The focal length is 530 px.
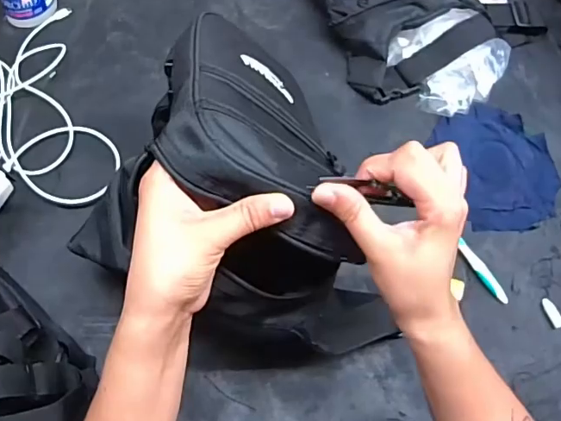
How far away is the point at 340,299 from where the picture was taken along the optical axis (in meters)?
0.538

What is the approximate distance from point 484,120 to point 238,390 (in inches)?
17.27

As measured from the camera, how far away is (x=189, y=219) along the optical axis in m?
0.301

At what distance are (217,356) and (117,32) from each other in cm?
45.0

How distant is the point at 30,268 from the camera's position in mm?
519

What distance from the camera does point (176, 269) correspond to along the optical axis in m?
0.292

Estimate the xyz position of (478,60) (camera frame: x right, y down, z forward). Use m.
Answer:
(0.271, -0.194, 0.663)

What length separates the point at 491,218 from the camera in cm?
58.5

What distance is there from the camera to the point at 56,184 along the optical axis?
56.4 centimetres

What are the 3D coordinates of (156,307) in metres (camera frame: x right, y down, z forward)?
(-0.070, 0.056, 0.295)

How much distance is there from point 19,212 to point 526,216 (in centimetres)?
58.6

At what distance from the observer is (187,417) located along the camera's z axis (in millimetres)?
468

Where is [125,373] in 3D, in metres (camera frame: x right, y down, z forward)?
(-0.092, 0.103, 0.307)

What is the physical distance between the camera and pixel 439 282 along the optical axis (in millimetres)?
314

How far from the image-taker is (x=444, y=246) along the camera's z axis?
304 mm
